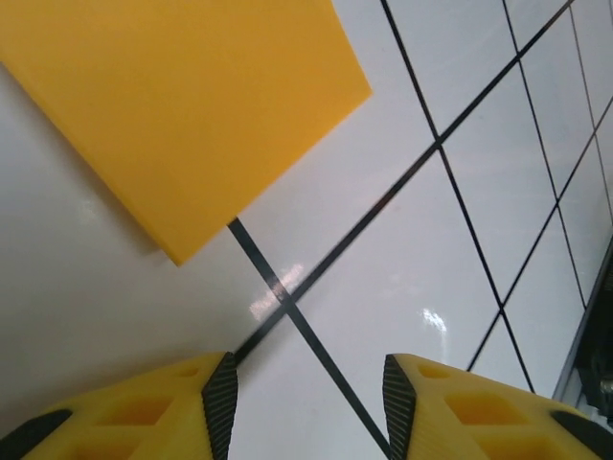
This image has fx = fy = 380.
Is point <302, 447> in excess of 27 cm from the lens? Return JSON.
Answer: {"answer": false}
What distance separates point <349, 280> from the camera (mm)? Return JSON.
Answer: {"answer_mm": 131}
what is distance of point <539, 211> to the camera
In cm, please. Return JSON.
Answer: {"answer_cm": 23.3}
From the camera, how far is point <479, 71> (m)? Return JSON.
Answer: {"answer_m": 0.186}
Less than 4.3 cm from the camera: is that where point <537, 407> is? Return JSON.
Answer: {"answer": false}
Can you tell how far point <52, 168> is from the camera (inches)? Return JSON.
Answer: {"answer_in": 3.1}
